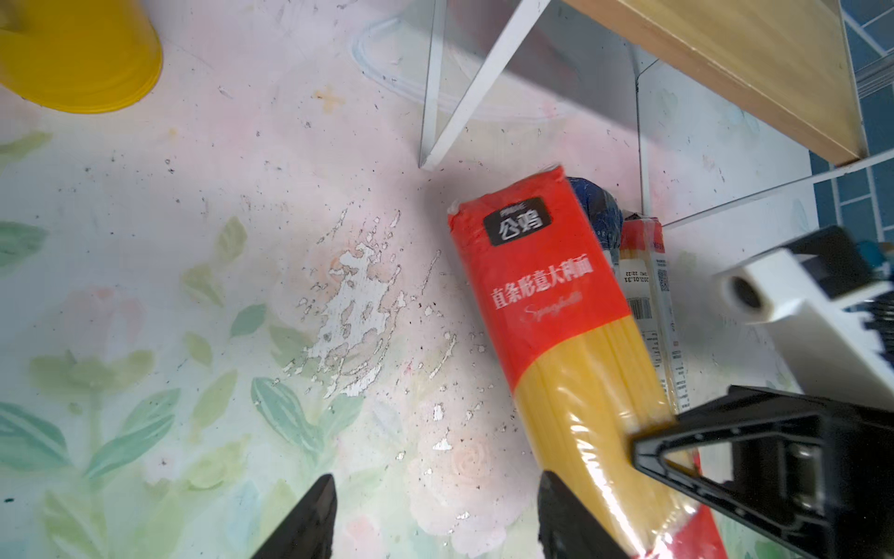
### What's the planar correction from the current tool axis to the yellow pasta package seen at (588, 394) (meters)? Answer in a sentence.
In the gripper's frame, pointing the fingers straight at the yellow pasta package seen at (588, 394) calls for a shift of 0.084m to the right and 0.035m down.

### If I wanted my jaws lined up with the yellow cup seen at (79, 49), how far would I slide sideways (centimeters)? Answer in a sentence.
The left/right displacement of the yellow cup seen at (79, 49) relative to the tool tip is 19.2cm to the left.

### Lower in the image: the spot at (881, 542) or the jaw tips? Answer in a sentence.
In the image, the spot at (881, 542) appears lower than the jaw tips.

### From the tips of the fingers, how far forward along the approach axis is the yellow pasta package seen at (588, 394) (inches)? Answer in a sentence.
For the fingertips to be even with the yellow pasta package seen at (588, 394), the arm must advance 2.8in.

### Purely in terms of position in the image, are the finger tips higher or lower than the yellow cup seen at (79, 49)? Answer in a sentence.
In the image, the finger tips appear lower than the yellow cup seen at (79, 49).

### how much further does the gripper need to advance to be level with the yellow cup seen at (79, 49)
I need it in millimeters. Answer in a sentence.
The remaining forward travel before the fingers are even with the yellow cup seen at (79, 49) is 146mm.

